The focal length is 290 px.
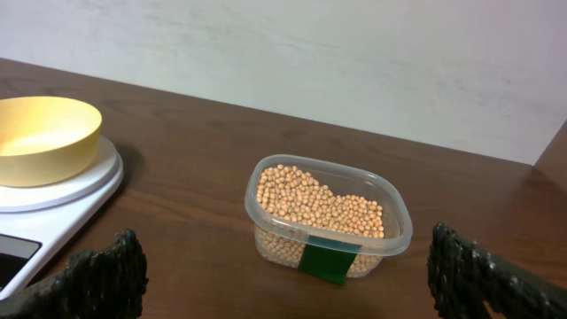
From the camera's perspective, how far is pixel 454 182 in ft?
1.660

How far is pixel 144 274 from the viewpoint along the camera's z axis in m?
0.100

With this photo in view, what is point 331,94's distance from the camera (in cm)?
60.0

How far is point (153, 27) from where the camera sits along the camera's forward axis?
0.545 meters

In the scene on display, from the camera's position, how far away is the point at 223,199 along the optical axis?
14.15 inches

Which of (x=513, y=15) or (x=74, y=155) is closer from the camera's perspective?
(x=74, y=155)

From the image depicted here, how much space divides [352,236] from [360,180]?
10.4 centimetres

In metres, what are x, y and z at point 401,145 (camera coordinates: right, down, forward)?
(0.252, -0.025, 0.597)

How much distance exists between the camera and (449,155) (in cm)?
60.4

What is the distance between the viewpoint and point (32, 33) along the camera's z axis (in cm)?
56.1

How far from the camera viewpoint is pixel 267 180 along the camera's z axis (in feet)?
0.959

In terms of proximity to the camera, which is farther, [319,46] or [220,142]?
[319,46]

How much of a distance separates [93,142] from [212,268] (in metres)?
0.174

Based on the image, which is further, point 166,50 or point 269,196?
point 166,50

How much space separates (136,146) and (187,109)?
0.160 m

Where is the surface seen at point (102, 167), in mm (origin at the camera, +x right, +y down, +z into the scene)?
(-194, 11, 311)
